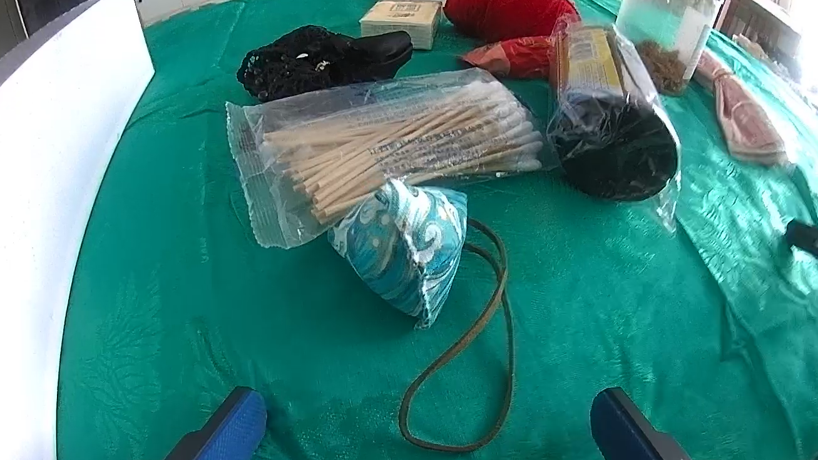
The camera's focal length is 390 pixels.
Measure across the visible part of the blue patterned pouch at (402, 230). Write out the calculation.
Real span ~ 3.6 cm
Edges: (362, 199), (456, 271)
Apparent span = sqrt((456 - 362)**2 + (271 - 199)**2) = 118 px
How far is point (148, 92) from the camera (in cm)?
22.3
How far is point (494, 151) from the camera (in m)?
0.158
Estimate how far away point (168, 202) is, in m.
0.155
